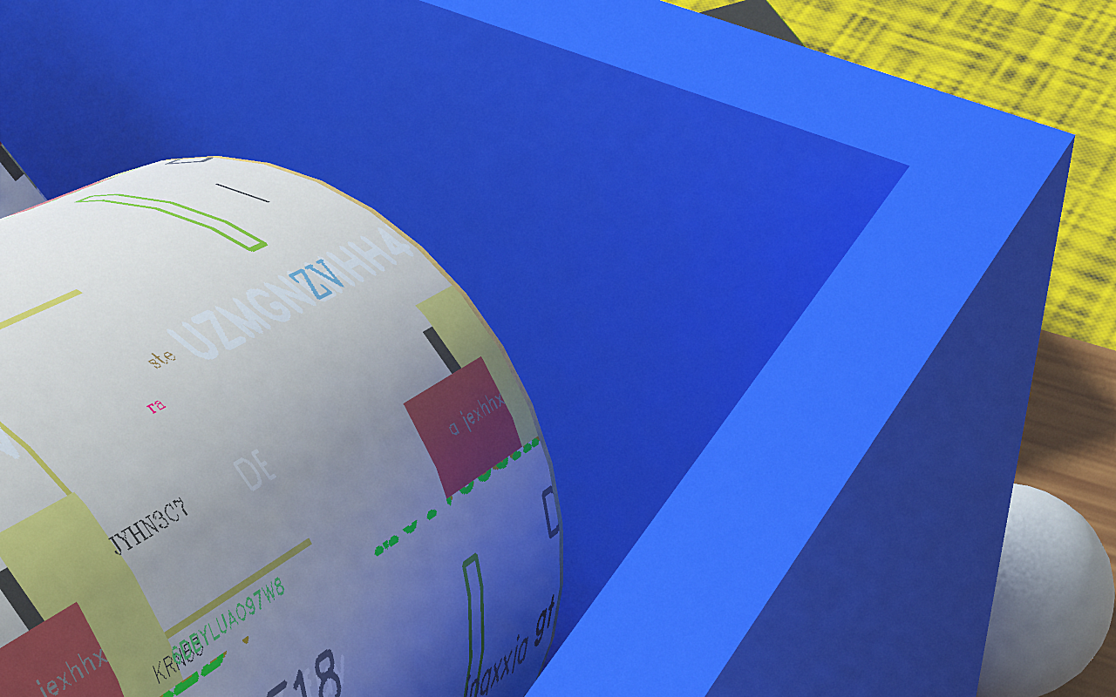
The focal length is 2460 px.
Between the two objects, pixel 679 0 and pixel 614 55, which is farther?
pixel 679 0

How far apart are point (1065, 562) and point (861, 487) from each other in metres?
0.117

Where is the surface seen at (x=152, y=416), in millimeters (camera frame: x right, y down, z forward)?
(-34, 6, 205)

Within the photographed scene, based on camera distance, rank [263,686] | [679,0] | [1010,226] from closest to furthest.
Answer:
[263,686] < [1010,226] < [679,0]

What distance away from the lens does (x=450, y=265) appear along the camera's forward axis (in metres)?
0.302

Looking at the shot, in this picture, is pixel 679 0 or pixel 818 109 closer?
pixel 818 109

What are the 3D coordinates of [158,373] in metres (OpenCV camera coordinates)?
(-0.034, 0.002, 0.210)

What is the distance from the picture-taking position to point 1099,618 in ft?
1.114

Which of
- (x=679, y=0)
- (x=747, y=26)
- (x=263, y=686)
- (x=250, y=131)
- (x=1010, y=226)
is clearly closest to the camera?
(x=263, y=686)

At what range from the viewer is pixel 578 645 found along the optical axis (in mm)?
209

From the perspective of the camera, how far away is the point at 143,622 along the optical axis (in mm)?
193

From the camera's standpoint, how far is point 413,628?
0.732ft

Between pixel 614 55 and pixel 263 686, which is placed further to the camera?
pixel 614 55

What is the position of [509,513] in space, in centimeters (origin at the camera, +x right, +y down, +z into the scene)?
(-0.5, 1.6, 23.8)

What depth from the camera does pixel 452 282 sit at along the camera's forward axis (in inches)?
9.63

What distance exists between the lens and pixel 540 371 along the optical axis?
30.6 centimetres

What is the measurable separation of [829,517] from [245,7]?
4.28 inches

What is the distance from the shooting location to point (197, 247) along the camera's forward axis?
0.750 feet

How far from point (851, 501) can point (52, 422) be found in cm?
7.4

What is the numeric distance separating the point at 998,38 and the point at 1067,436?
0.107 meters

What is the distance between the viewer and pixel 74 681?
185mm

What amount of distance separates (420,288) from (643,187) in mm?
44

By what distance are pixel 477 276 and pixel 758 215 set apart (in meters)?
0.045
